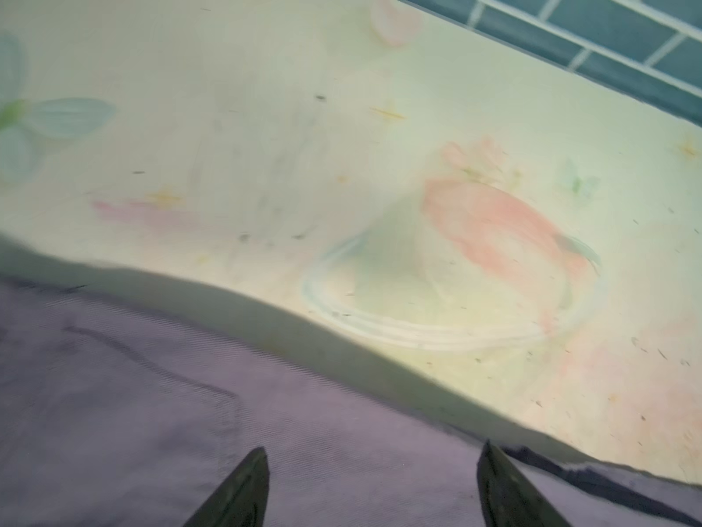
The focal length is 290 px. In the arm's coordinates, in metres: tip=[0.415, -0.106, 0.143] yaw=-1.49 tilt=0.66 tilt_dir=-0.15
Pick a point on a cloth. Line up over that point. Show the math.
Cloth: at (98, 411)
Where the gripper would land: (337, 391)
Offset right in the image: about -0.159 m
Offset up in the image: about -0.006 m
Image right, in the arm's axes = (cos(yaw), sin(yaw)) = (cos(-1.49), sin(-1.49)) = (0.081, -0.997)
Image up, in the arm's axes = (-sin(yaw), cos(yaw)) = (0.997, 0.081)
Move = offset right * image right + offset up * image up = -0.159 * (0.081, -0.997) + (-0.006) * (0.997, 0.081) = (-0.019, 0.158) m
Goal = tip + move = (0.415, -0.106) + (-0.019, 0.158) = (0.396, 0.052) m
Length of the move = sqrt((-0.019)^2 + 0.158^2) = 0.159 m
Lined up already (within 0.02 m)? 0.159 >= 0.02, so no
